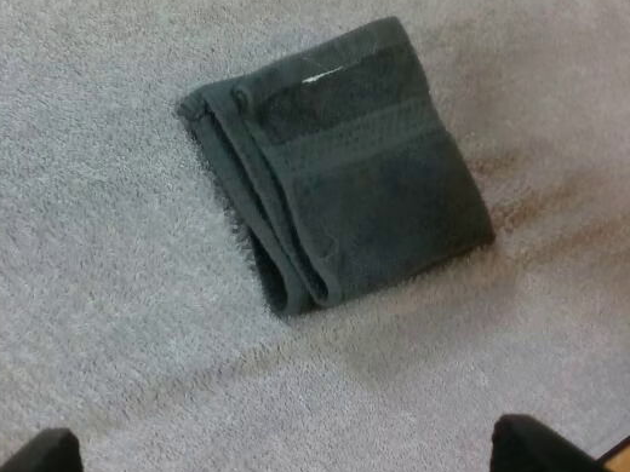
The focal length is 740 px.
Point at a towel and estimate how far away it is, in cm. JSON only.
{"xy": [334, 159], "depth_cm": 40.1}
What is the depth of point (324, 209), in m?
0.389
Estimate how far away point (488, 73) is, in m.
0.506
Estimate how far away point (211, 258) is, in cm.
37.2
